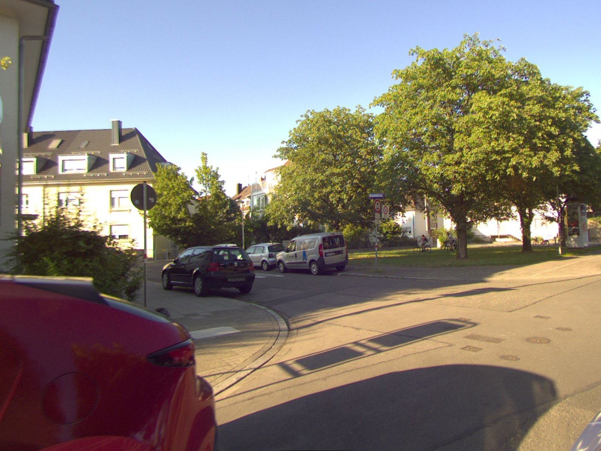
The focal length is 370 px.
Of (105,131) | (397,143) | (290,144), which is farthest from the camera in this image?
(105,131)

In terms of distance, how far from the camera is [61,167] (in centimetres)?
3640

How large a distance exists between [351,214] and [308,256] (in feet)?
22.6

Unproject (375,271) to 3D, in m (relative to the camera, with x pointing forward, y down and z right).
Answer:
(15.74, 1.88, 3.18)

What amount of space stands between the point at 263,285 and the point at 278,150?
52.1 feet

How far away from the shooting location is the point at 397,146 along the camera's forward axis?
20.0 m

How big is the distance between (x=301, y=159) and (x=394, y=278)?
1429 cm

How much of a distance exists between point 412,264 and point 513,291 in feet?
27.9

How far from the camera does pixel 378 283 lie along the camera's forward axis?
438 inches

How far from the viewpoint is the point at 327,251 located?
16963mm

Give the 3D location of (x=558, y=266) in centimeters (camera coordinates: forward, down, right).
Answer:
(1505, 162, 1067)

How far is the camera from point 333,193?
24.3m

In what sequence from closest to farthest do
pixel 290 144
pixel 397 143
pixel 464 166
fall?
pixel 464 166 < pixel 397 143 < pixel 290 144

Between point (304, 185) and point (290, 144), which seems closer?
point (290, 144)

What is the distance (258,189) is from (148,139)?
13.5 metres

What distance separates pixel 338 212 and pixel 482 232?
48127mm

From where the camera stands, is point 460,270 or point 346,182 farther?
point 346,182

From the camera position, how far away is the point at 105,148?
1514 inches

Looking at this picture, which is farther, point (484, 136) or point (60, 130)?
point (60, 130)

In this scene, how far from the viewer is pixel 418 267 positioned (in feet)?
52.8

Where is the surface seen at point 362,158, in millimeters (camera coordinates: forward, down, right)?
(25609, -4488, 4312)

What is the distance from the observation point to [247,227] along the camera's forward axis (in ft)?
111

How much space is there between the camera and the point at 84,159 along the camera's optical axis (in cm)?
3647
